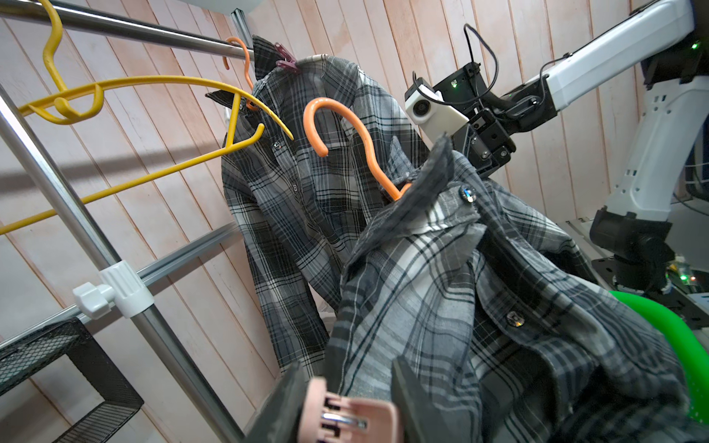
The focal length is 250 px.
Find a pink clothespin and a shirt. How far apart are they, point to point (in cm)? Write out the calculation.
Pink clothespin: at (286, 63), depth ≈ 37.6 cm
Shirt: at (304, 202), depth ≈ 46.2 cm
Offset in the image plane ≈ 19.0 cm
Depth offset = 46.2 − 37.6 = 8.6 cm
Distance = √(offset in the image plane² + depth offset²) = √(19.0² + 8.6²) = 20.9 cm
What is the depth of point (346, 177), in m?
0.45
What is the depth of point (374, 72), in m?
0.73
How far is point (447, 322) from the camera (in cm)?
15.7
